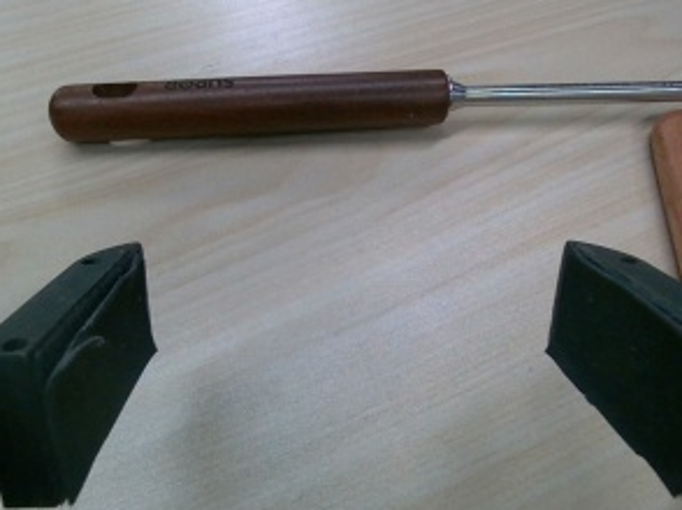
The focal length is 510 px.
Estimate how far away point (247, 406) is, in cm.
13.0
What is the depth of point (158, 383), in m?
0.133
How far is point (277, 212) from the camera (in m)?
0.159
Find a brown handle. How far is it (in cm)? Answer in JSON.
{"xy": [254, 103], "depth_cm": 15.8}
